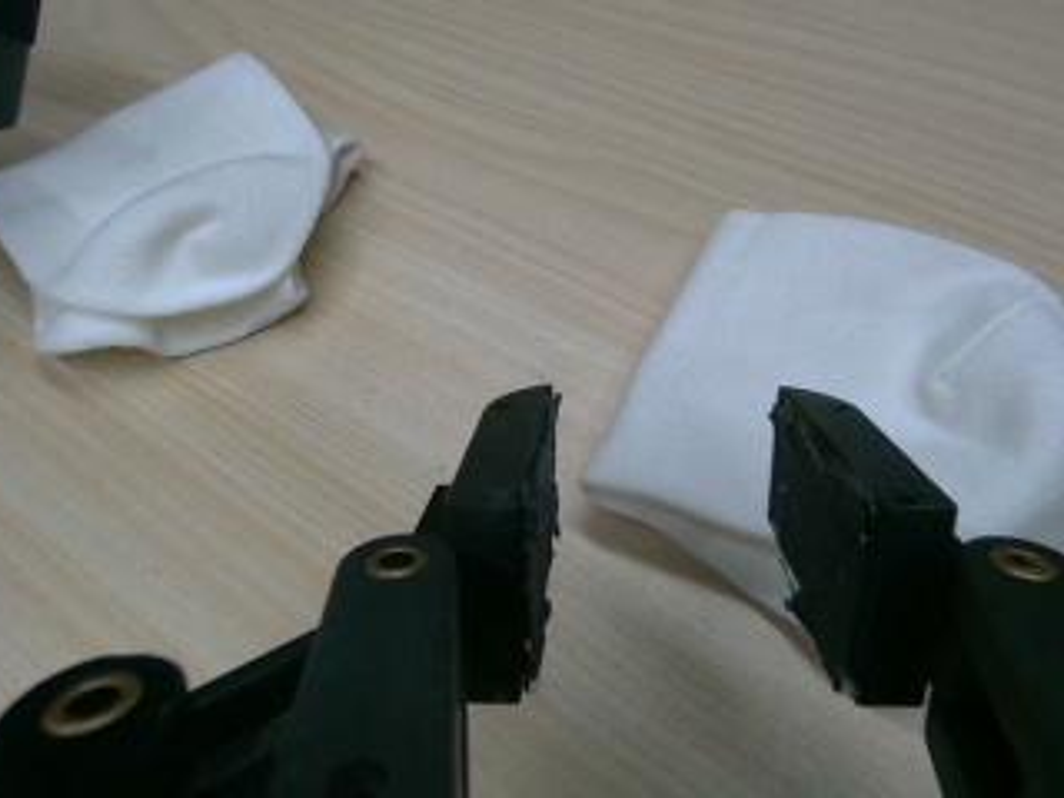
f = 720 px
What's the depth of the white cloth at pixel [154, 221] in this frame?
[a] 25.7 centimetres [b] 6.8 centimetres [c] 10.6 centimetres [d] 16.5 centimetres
[d]
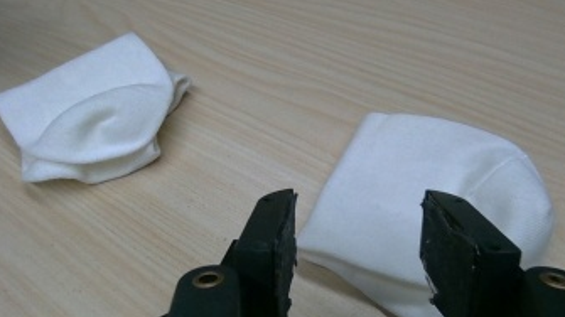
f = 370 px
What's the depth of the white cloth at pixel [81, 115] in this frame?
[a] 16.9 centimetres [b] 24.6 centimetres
[a]
